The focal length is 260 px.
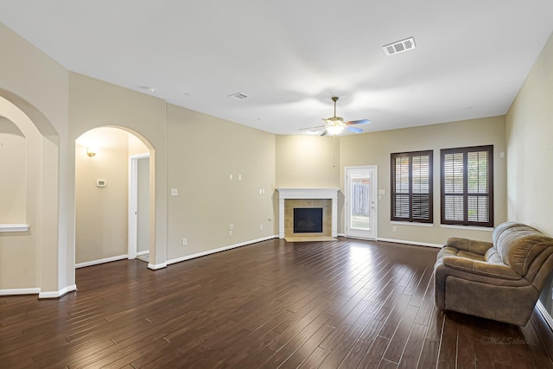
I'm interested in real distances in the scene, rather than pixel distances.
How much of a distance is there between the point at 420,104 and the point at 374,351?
4505 mm

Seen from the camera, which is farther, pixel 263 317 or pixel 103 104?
pixel 103 104

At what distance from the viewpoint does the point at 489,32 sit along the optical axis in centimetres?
274

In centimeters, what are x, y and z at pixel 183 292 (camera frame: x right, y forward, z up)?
(-131, 371, -152)

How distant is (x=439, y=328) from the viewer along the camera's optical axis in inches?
108

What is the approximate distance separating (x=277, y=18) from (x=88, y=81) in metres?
3.09

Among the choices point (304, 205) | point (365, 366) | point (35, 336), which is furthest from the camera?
point (304, 205)

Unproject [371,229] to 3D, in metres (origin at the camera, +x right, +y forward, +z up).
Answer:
(2.69, 7.41, -1.26)

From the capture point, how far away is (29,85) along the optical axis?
3.07 metres

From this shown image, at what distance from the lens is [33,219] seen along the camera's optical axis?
366 centimetres

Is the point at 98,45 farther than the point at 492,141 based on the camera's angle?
No

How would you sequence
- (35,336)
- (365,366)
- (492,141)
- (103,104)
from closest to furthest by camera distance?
(365,366)
(35,336)
(103,104)
(492,141)

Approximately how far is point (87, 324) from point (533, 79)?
6.23 m

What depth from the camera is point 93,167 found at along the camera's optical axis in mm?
5031

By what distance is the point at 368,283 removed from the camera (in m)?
4.04

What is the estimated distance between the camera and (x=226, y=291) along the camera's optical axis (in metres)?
3.73

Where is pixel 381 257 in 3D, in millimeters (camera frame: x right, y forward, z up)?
(2227, 5582, -1540)

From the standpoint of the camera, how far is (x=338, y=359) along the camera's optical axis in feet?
7.37

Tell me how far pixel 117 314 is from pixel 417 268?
4.77m

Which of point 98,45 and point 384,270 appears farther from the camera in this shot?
point 384,270

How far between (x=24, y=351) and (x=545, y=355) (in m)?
4.63

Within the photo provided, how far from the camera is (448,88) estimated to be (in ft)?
14.0

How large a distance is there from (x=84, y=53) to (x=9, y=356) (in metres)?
3.23
